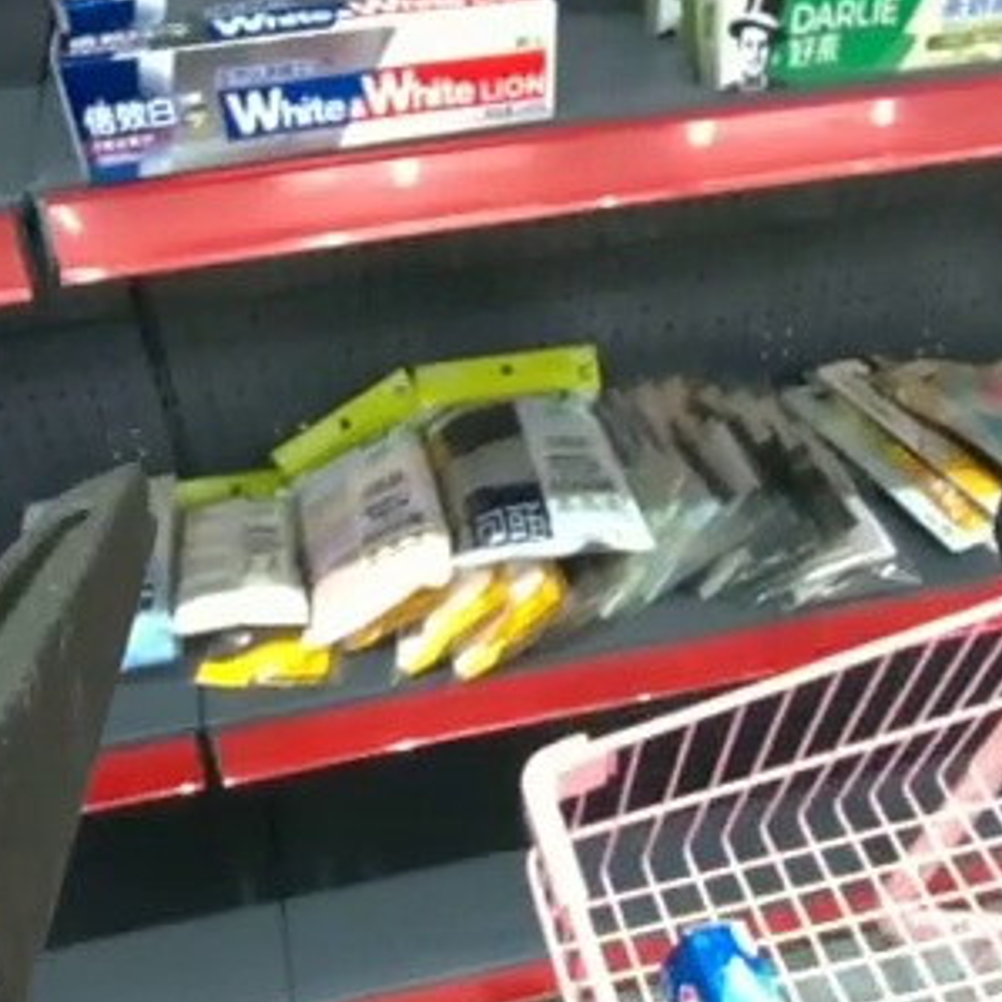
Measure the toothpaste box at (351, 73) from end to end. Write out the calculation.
True size ≈ 23.5 cm
Opposite edges: (69, 112), (554, 46)
Size in the image = sqrt((554 - 69)^2 + (112 - 46)^2) = 489 px
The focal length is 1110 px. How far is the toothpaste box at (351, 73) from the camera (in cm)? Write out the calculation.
Depth = focal length * true size / size in the image = 1110 * 23.5 / 489 = 53.3 cm
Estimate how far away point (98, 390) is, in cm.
96.7
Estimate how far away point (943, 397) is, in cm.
101.0
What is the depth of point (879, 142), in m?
0.591
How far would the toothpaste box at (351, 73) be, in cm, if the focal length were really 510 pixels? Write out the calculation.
Depth = focal length * true size / size in the image = 510 * 23.5 / 489 = 24.5 cm
